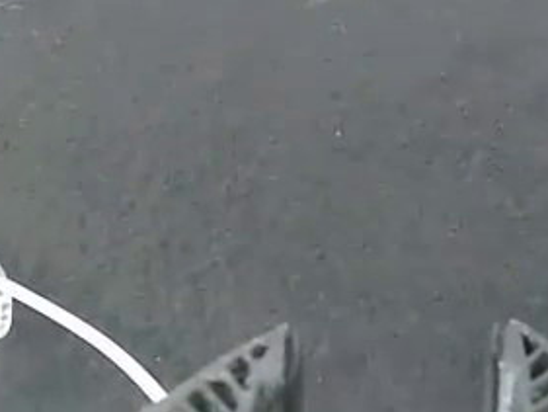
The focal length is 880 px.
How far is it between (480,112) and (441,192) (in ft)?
0.095

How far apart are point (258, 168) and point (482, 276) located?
67 mm

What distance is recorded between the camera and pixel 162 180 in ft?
0.789

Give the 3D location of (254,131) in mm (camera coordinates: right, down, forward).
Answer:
(-5, -21, 246)

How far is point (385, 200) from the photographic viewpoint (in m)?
0.226

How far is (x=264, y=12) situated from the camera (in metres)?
0.273

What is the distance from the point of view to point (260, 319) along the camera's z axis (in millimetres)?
211

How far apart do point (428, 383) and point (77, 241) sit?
0.320 feet

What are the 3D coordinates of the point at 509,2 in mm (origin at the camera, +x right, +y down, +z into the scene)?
(71, -61, 259)

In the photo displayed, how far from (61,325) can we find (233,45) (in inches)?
3.86

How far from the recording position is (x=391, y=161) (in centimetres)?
23.2

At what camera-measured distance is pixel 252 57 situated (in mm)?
263

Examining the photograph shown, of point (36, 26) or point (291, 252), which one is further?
point (36, 26)

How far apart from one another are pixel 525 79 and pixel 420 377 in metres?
0.094

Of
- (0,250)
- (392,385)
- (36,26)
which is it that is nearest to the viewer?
(392,385)

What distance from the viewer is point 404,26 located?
26.1 cm

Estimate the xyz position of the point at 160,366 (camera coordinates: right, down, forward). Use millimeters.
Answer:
(-26, 37, 208)

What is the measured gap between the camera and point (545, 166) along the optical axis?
0.223m

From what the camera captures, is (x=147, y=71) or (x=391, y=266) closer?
(x=391, y=266)

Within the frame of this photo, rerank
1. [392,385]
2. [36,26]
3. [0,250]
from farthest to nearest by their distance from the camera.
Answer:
[36,26] > [0,250] > [392,385]

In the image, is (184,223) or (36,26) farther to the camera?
(36,26)

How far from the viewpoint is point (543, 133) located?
229mm

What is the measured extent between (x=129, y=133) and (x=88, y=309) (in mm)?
56
